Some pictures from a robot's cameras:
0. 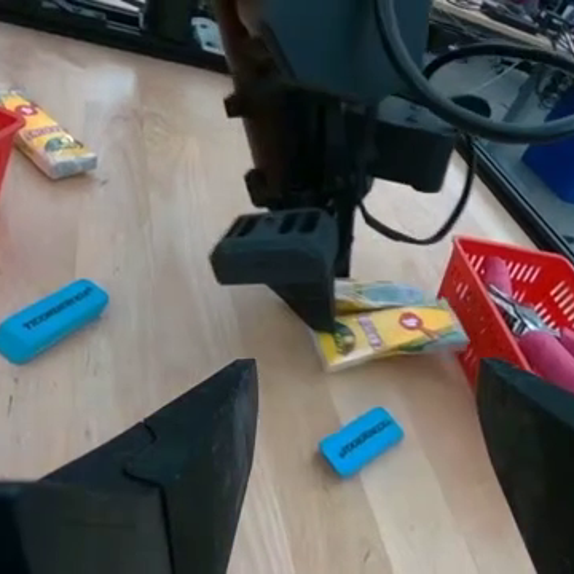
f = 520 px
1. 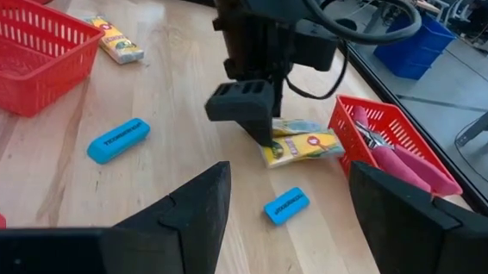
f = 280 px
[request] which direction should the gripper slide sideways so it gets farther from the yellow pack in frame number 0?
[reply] Right.
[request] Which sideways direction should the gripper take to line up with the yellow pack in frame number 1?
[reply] Left.
